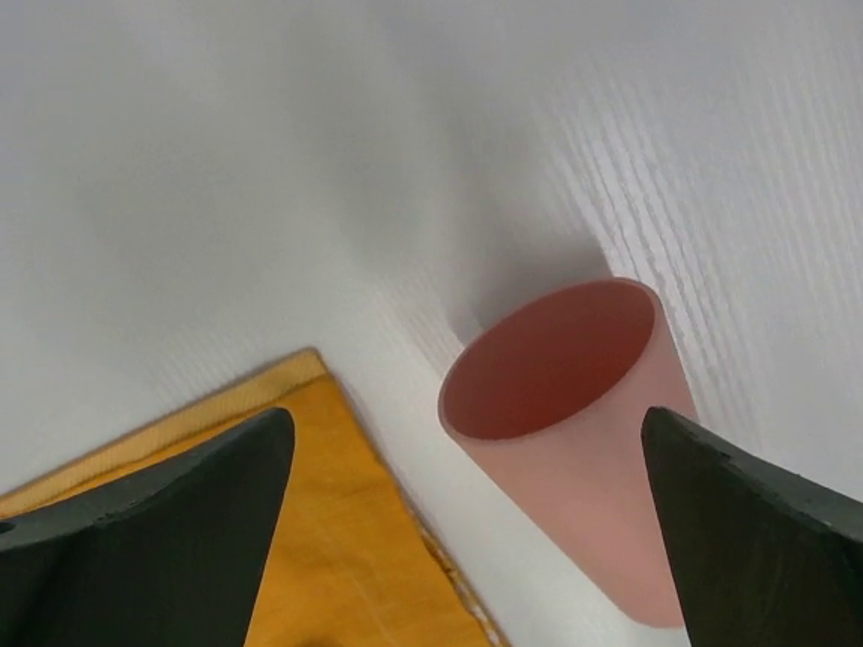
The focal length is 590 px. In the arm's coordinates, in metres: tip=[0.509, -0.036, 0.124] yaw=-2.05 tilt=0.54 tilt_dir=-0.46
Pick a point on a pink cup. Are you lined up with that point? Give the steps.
Pink cup: at (546, 399)
Spot straight below the gripper: (472, 305)
Offset right in the picture ≈ 0.029 m
Offset up in the picture ≈ -0.032 m
Picture right, in the arm's axes = (cos(yaw), sin(yaw)) = (cos(-2.05), sin(-2.05)) = (-0.461, -0.887)
Picture up, in the arm's axes = (-sin(yaw), cos(yaw)) = (0.887, -0.461)
Move = offset right × picture right + offset up × picture up = 0.029 × (-0.461, -0.887) + (-0.032) × (0.887, -0.461) = (-0.042, -0.011) m
New position = tip + move = (0.509, -0.036) + (-0.042, -0.011) = (0.467, -0.047) m
Length of the move = √((-0.042)² + (-0.011)²) = 0.043 m
Lined up (within 0.02 m)? 0.043 ≥ 0.02, so no
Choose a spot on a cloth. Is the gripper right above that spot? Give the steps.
Cloth: at (366, 608)
Spot straight below the gripper: (472, 305)
Offset right in the picture ≈ -0.055 m
Offset up in the picture ≈ -0.165 m
Picture right, in the arm's axes = (cos(yaw), sin(yaw)) = (cos(-2.05), sin(-2.05)) = (-0.461, -0.887)
Picture up, in the arm's axes = (-sin(yaw), cos(yaw)) = (0.887, -0.461)
Move = offset right × picture right + offset up × picture up = -0.055 × (-0.461, -0.887) + (-0.165) × (0.887, -0.461) = (-0.121, 0.125) m
New position = tip + move = (0.509, -0.036) + (-0.121, 0.125) = (0.388, 0.089) m
Length of the move = √((-0.121)² + 0.125²) = 0.174 m
Lined up (within 0.02 m)? 0.174 ≥ 0.02, so no
